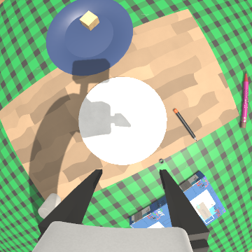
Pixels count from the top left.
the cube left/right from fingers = 8.9 centimetres to the left
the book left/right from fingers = 13.8 centimetres to the right
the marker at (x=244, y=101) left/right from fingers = 26.0 centimetres to the right
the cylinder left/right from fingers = 18.6 centimetres to the left
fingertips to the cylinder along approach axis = 10.9 centimetres
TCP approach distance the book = 15.3 centimetres
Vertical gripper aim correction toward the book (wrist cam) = Down
